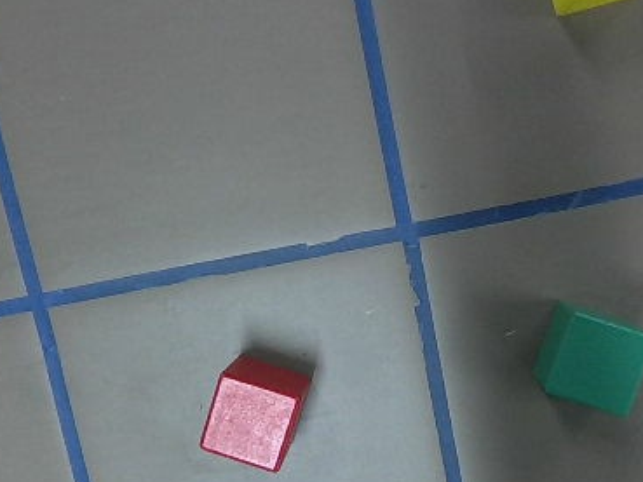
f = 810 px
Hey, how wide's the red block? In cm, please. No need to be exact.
5
